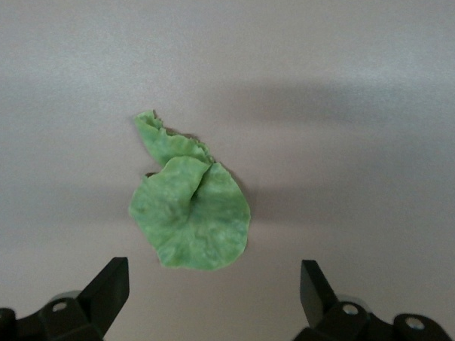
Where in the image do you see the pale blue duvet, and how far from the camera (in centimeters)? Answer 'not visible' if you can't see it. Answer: not visible
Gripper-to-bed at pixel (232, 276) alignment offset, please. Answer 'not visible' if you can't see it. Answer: not visible
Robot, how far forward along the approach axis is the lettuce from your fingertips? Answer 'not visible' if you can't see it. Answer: 9 centimeters in the pointing direction.
